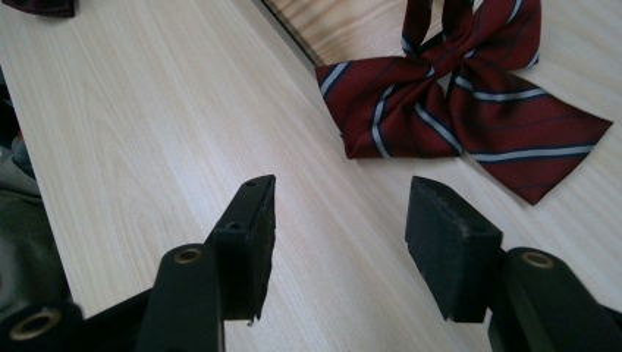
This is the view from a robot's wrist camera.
camera to the spot at <374, 333> longer than camera to the spot at <25, 28>?
1) No 2) Yes
Answer: 1)
Are the camera and the spot at <145, 189> separated by more than 0.4 m?
1) Yes 2) No
Answer: 2)
What distance separates the spot at <44, 276> from the camera?
1) 0.199 m 2) 0.292 m
Answer: 2)
What's the depth to the spot at <241, 166>?
1) 0.039 m 2) 0.070 m 3) 0.124 m 4) 0.221 m
Answer: 4)
Does the gap between the lens and the spot at <527, 163> exceed 0.1 m?
1) Yes 2) No
Answer: 1)
Find the distance between the spot at <134, 78> and the camera.
1) 0.167 m 2) 0.069 m 3) 0.108 m 4) 0.261 m
Answer: 4)
